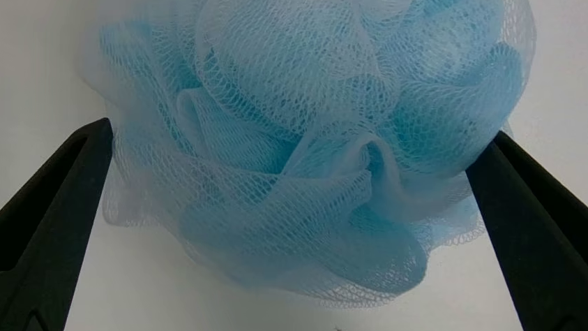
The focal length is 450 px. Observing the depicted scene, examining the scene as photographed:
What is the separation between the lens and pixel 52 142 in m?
0.211

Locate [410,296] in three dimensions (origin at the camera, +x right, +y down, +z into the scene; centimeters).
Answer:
(5.8, 6.6, 23.9)

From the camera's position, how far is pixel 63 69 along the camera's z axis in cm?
20.7

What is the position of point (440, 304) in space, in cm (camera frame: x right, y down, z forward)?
(7.4, 7.0, 24.1)

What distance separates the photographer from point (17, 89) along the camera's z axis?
20.6 centimetres

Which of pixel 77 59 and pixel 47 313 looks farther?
pixel 77 59

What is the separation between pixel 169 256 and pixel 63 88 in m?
0.098

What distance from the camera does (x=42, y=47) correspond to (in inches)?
8.06

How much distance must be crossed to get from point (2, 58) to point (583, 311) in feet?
0.778

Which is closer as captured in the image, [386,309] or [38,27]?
[38,27]

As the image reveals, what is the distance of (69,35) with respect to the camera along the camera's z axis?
206 millimetres

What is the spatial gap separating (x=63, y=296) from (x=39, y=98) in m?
0.158

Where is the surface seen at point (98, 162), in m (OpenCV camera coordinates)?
(-0.047, -0.001, 0.105)

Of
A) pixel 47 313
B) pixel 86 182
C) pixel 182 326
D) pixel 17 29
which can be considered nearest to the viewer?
pixel 47 313

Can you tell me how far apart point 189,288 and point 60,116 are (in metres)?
0.107

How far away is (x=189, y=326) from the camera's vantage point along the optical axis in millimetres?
230

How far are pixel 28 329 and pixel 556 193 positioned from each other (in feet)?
0.330

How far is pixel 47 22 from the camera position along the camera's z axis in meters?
0.204

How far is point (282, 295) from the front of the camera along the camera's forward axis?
23.2 cm

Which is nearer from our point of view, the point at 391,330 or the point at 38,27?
the point at 38,27

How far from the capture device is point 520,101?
232mm

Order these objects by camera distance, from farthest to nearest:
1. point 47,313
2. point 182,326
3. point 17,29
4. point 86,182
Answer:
point 182,326
point 17,29
point 86,182
point 47,313

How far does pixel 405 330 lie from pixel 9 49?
0.795 feet
